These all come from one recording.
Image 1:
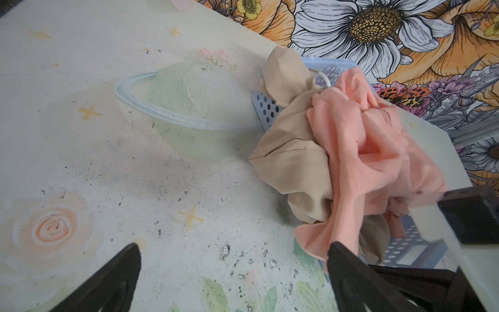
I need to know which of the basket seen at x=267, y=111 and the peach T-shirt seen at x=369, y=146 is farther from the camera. Comparing how far the basket seen at x=267, y=111 and the peach T-shirt seen at x=369, y=146 are from the camera, the farther is the basket.
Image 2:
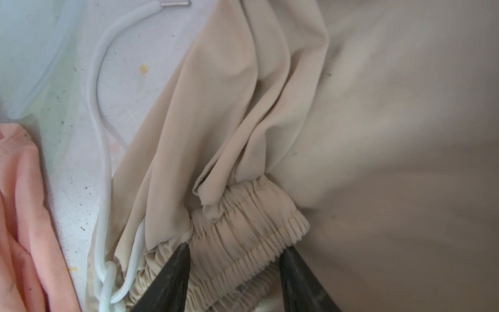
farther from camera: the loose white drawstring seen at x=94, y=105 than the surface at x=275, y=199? Yep.
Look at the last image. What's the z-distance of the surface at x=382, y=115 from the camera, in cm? The estimated depth of the surface at x=382, y=115 from the camera is 9.5 centimeters.
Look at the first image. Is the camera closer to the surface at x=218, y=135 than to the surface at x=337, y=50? Yep.
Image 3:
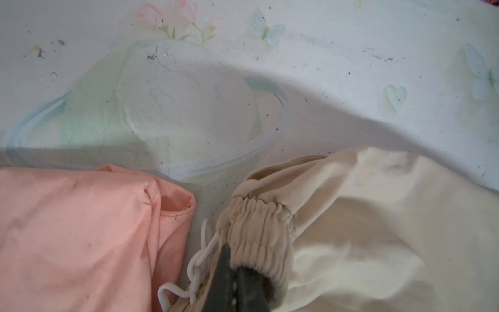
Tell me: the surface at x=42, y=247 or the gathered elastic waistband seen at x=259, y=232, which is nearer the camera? Of the gathered elastic waistband seen at x=259, y=232 and the surface at x=42, y=247, the one nearer the lens is the gathered elastic waistband seen at x=259, y=232.
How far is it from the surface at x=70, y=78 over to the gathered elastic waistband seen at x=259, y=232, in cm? The estimated distance from the gathered elastic waistband seen at x=259, y=232 to the surface at x=70, y=78 is 21.9 centimeters.
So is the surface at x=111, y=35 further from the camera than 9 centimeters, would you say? Yep.
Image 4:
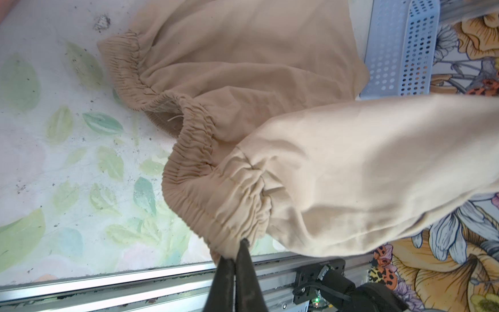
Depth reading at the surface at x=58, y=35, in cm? The depth at the surface at x=58, y=35 is 16.1 centimeters.
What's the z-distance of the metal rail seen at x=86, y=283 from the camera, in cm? The camera sees the metal rail seen at x=86, y=283 at a depth of 20.5 centimeters.
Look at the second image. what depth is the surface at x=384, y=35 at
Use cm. The camera sees the surface at x=384, y=35 at a depth of 9.3 centimeters.
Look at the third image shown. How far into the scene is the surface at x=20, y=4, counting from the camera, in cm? The distance from the camera to the surface at x=20, y=4 comes out to 15.8 centimeters.
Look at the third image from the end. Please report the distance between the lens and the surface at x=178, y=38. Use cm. The surface at x=178, y=38 has a depth from the camera of 11.6 centimeters.
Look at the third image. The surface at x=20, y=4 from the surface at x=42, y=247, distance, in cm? The estimated distance from the surface at x=42, y=247 to the surface at x=20, y=4 is 20.8 centimeters.
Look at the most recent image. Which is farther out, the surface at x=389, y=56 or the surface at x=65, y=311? Of the surface at x=389, y=56 and the surface at x=65, y=311, the more distant from the viewpoint is the surface at x=389, y=56.
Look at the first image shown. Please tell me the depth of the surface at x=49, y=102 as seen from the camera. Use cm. Measured from the camera, the surface at x=49, y=102 is 21.9 centimeters away.
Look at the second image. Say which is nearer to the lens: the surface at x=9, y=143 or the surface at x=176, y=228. Of the two, the surface at x=9, y=143 and the surface at x=176, y=228, the one nearest the camera is the surface at x=176, y=228.
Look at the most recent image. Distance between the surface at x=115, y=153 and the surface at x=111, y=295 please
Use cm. As the crow flies, the surface at x=115, y=153 to the surface at x=111, y=295 is 15.6 centimeters.
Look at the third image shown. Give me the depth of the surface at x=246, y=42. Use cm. Seen from the camera, the surface at x=246, y=42 lies at a depth of 21.8 centimeters.
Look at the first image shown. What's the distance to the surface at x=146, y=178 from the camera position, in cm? Relative to the camera, the surface at x=146, y=178 sits at a depth of 23.9 centimeters.
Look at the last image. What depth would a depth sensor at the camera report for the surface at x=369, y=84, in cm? The surface at x=369, y=84 has a depth from the camera of 50.4 centimeters.
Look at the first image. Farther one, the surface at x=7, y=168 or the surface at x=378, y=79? Of the surface at x=7, y=168 and the surface at x=378, y=79, the more distant from the viewpoint is the surface at x=378, y=79.
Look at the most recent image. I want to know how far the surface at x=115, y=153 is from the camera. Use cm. Relative to the camera, the surface at x=115, y=153 sits at a depth of 20.1 centimeters.
